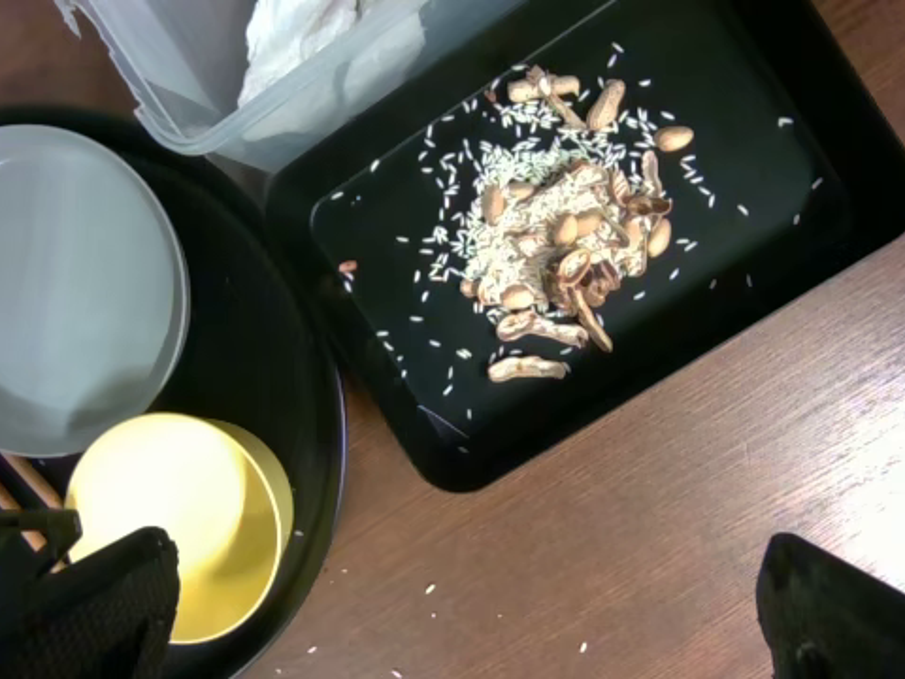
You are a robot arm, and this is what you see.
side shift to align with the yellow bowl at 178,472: left: 0.167 m
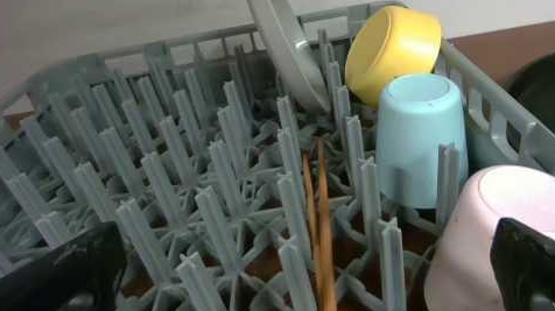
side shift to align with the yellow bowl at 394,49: right: 0.079 m
